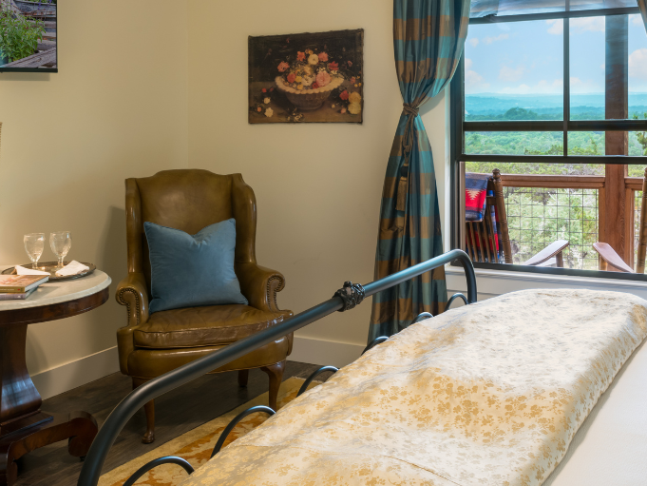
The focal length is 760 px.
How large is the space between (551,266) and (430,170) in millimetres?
763

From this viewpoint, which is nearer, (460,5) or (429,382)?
(429,382)

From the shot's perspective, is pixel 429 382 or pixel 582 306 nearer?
pixel 429 382

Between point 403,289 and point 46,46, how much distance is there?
2.09 metres

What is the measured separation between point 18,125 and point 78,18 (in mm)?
663

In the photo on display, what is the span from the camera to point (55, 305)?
2780mm

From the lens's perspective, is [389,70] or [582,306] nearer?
[582,306]

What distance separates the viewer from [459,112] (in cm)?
393

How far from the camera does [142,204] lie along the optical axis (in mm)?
3839

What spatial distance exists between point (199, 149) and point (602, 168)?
2.31m

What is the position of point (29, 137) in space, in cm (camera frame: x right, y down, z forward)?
(-140, -50, 362)

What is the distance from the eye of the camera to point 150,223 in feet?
12.1

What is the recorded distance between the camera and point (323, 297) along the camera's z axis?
433 centimetres

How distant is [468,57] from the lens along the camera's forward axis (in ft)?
12.8

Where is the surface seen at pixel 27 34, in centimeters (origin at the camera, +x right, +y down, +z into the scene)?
(-135, -95, 345)

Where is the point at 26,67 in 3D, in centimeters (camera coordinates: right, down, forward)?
(-136, -81, 347)

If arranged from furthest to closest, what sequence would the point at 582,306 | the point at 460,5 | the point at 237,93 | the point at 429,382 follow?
the point at 237,93, the point at 460,5, the point at 582,306, the point at 429,382

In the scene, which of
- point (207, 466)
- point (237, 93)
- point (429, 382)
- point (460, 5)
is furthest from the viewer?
point (237, 93)

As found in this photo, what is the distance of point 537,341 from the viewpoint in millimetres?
1948

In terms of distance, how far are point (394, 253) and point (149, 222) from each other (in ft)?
4.06

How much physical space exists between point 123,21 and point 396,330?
2.20 m

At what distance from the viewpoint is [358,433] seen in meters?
1.43

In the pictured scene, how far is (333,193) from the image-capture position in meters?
4.23
